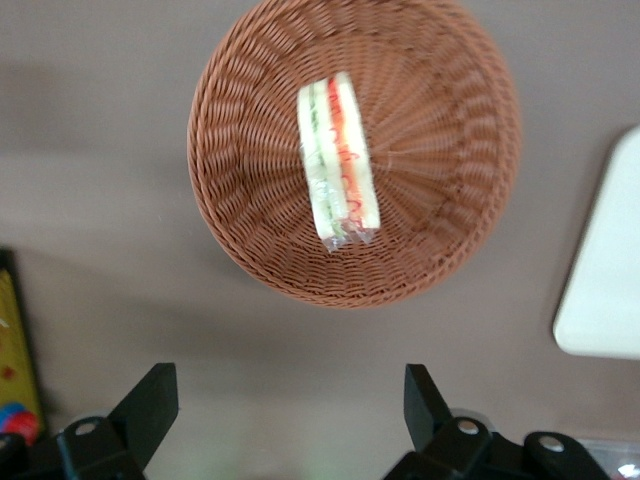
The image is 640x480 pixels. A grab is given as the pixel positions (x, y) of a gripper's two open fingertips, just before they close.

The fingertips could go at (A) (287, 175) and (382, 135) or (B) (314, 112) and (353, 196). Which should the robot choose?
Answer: A

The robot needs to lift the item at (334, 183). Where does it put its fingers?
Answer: [[290, 166], [379, 145]]

